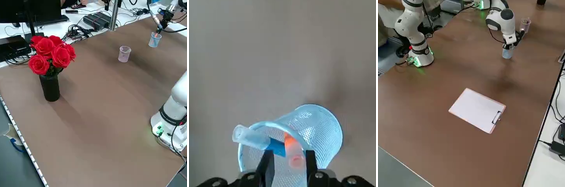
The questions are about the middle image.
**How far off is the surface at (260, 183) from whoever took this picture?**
approximately 10.8 centimetres

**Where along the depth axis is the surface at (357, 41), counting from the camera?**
approximately 21.0 centimetres

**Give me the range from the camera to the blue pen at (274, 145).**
approximately 18.7 centimetres

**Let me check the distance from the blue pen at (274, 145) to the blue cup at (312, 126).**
approximately 4.3 centimetres

